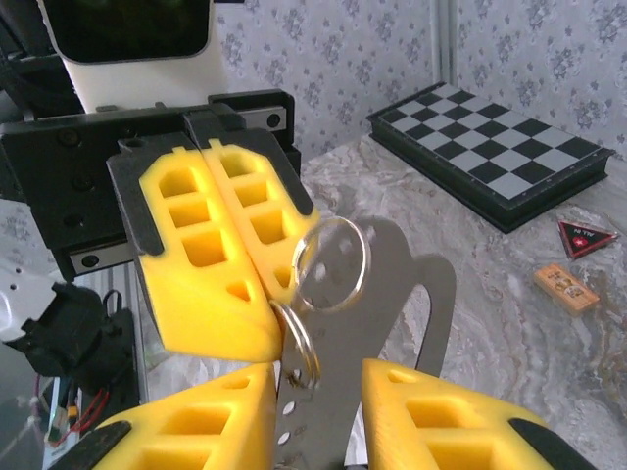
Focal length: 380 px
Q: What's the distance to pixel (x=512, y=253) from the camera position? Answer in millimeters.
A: Roughly 482 mm from the viewpoint.
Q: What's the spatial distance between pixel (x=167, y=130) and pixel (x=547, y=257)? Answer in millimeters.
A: Roughly 478 mm.
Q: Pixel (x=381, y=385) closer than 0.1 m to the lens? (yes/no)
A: Yes.
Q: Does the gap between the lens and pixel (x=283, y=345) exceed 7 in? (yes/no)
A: No.
